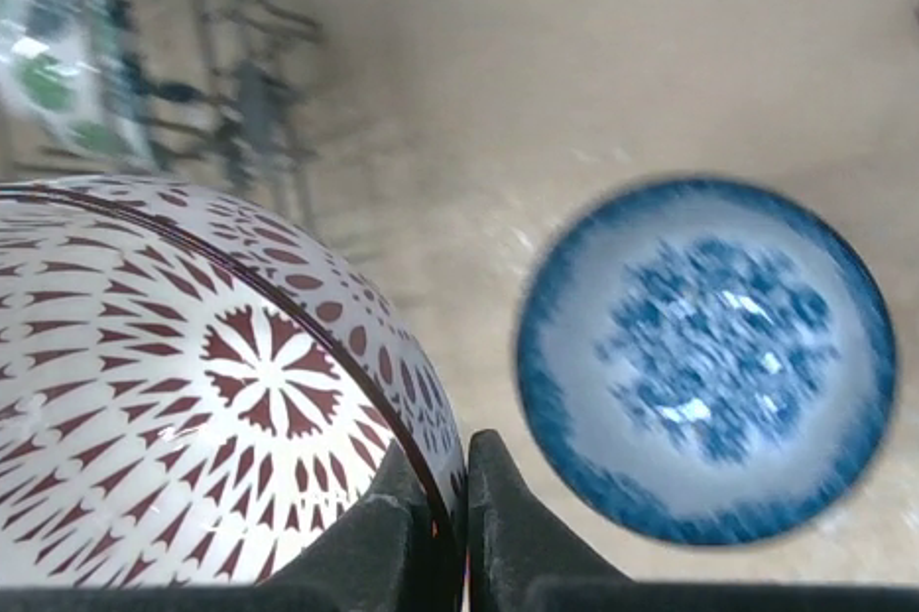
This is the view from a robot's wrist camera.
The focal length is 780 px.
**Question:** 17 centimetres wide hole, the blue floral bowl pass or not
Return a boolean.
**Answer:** True

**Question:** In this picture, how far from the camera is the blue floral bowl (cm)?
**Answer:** 27.8 centimetres.

